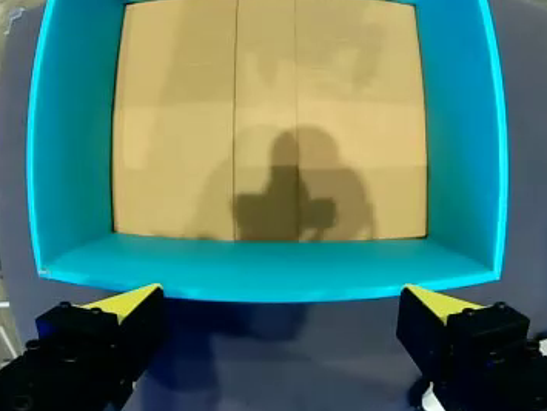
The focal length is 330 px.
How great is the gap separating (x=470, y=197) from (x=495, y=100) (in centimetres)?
8.8

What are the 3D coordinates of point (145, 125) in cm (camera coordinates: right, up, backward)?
(-14.3, 8.6, -33.5)

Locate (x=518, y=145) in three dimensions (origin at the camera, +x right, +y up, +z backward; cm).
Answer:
(31.8, 6.8, -33.0)

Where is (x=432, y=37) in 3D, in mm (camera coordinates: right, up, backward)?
(171, 176, -285)

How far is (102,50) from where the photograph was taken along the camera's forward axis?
0.290 m

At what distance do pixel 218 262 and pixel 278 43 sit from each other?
23.3 cm

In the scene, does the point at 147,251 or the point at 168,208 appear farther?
the point at 168,208

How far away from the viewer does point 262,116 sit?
13.04 inches

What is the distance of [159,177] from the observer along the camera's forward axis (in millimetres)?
342

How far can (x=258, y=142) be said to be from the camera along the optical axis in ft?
1.098

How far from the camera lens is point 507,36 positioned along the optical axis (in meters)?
0.313

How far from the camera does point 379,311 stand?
358 mm

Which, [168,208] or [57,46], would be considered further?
[168,208]

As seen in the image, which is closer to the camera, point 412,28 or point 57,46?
point 57,46

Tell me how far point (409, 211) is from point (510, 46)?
0.907 ft

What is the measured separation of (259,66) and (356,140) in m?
0.131

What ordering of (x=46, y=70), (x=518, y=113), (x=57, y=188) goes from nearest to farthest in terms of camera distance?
(x=46, y=70), (x=57, y=188), (x=518, y=113)

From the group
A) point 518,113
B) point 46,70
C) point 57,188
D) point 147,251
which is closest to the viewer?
point 46,70

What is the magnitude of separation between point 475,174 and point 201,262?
0.801 feet

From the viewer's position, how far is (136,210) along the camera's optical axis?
1.138ft

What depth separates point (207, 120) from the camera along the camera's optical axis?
0.333 m

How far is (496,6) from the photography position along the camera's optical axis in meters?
0.308

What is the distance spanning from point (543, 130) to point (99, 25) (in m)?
0.571
